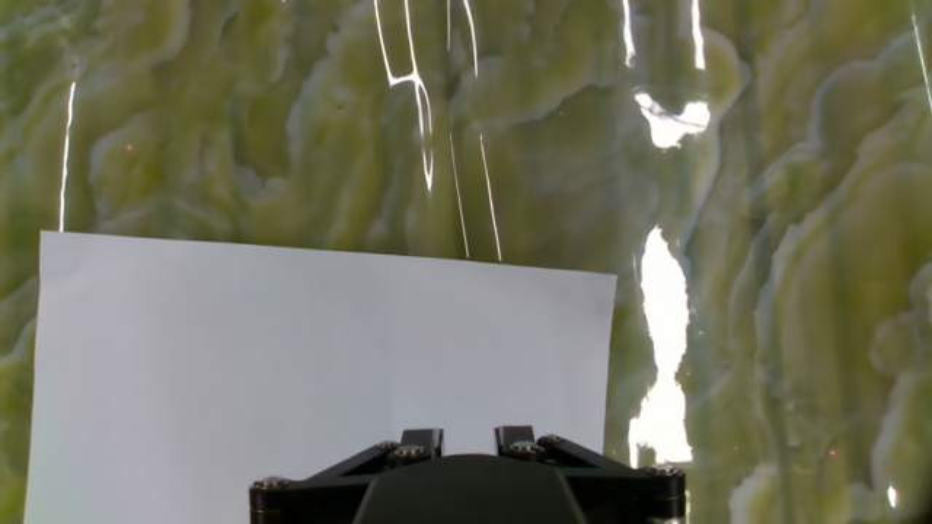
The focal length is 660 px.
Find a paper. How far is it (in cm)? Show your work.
Position in the image: (241, 358)
Edges: (35, 377), (603, 409)
Size in pixels = √((603 − 35)² + (409 − 377)²) = 569 px
Actual size ≈ 30.2 cm
Depth = focal length × actual size ÷ size in pixels = 660 × 30.2 ÷ 569 = 35.0 cm
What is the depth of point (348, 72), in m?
0.354
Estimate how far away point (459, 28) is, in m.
0.355
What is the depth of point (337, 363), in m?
0.347
